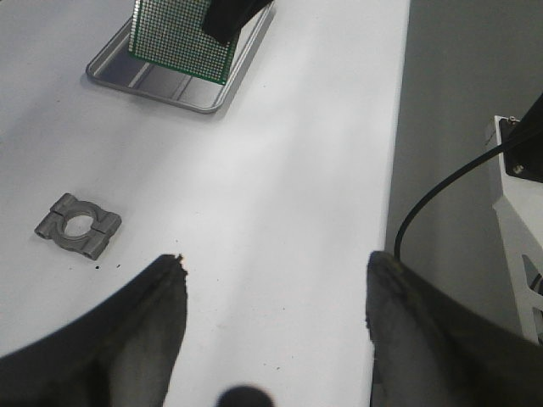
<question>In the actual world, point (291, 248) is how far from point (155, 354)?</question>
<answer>25.1 cm</answer>
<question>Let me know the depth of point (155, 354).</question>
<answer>9.5 cm</answer>
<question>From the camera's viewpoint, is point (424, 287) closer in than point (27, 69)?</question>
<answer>yes</answer>
